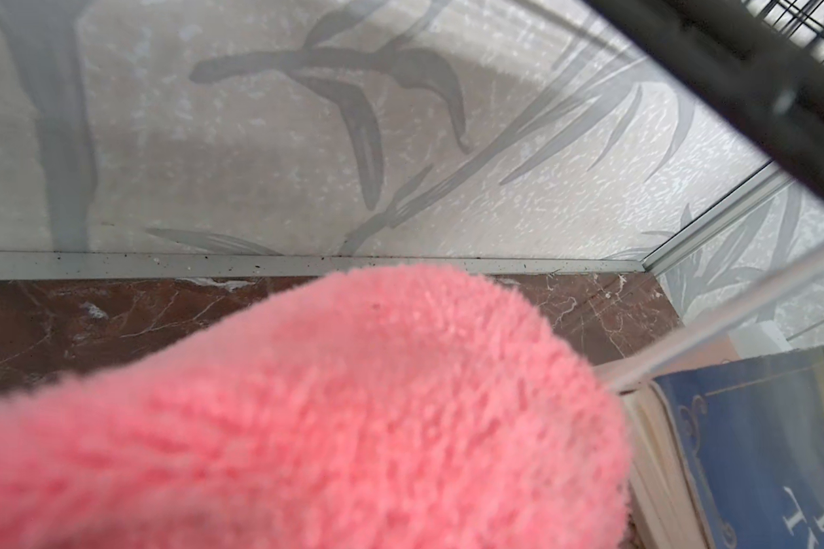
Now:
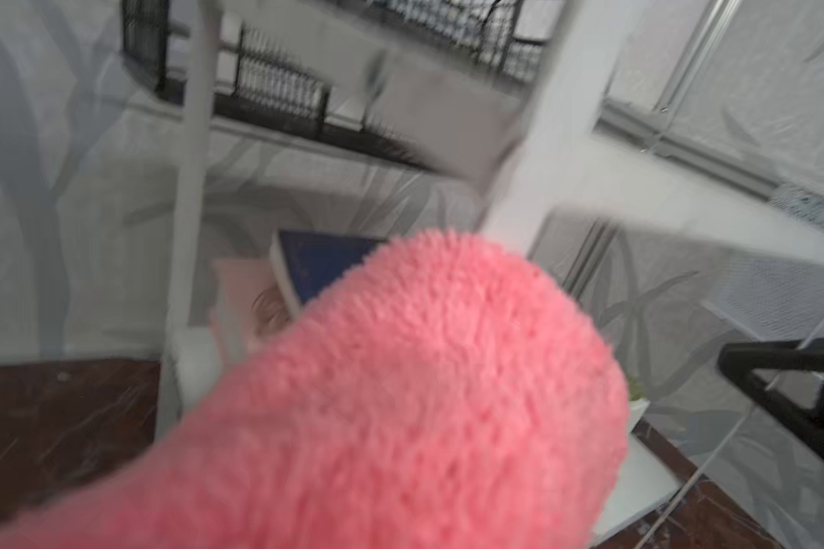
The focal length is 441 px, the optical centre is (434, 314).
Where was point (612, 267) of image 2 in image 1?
[763, 223]
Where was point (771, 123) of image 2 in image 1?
out of view
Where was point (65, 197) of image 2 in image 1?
[91, 13]
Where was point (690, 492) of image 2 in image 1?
hidden
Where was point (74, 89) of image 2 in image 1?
out of view
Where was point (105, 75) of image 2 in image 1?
out of view
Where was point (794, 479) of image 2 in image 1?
out of view
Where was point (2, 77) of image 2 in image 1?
out of view
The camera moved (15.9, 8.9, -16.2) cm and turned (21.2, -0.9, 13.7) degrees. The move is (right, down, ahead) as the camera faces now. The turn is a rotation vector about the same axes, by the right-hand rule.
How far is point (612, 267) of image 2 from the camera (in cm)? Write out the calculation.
In image 1: (763, 223)
Lens distortion: small
Without the rotation = (763, 223) rotated by (-21.2, 0.9, -13.7) degrees = (750, 312)
Shift in x = 750 - 612 = 138 px
Pixels from centre = 750 - 434 = 316 px
Depth = (focal length × move right - pixels from centre × move ahead) / shift = (441 × 15.9 - 316 × (-16.2)) / 138 = (7011.9 - (-5119.2)) / 138 = 12131.1 / 138 = 87.9 cm
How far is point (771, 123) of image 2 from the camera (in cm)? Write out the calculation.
In image 1: out of view, so can't triangulate
Depth by eye ≈ 66.3 cm
